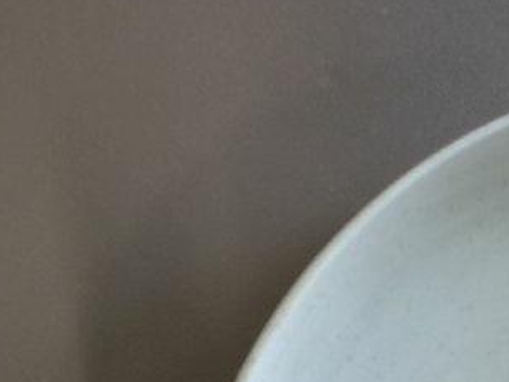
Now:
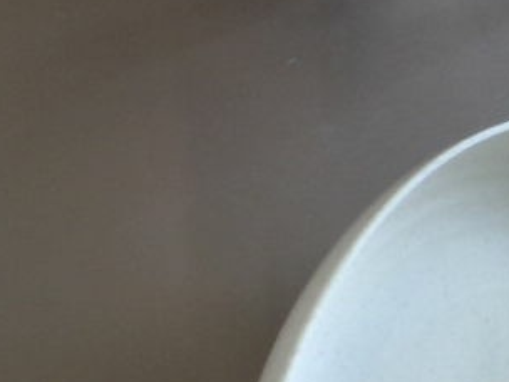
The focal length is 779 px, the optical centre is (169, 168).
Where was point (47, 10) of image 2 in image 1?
out of view
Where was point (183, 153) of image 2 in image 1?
out of view
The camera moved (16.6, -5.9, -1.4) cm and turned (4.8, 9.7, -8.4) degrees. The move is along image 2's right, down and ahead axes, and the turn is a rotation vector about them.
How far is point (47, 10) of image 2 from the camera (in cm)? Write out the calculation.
Match in image 1: out of view, so can't triangulate
Depth by eye ≈ 23.8 cm
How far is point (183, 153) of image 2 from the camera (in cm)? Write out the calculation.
Match in image 1: out of view, so can't triangulate
Depth by eye ≈ 24.4 cm
